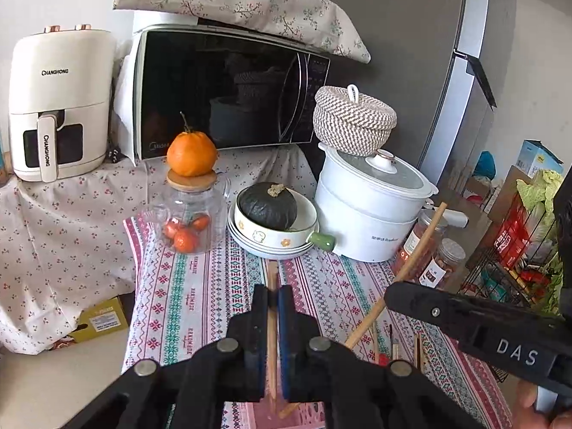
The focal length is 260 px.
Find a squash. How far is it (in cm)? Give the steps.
Position in the image: (266, 203)
Edge pixels: (238, 198), (297, 211)
Size in the image = sqrt((297 - 238)^2 + (211 - 198)^2) = 60 px
Real size: about 10.3 cm
Depth = focal length * real size / size in the image = 260 * 10.3 / 60 = 44.6 cm
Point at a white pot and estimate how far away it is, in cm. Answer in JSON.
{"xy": [365, 238], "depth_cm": 45.6}
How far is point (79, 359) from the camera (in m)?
0.466
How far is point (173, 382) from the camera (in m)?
0.062
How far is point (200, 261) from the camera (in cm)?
42.8
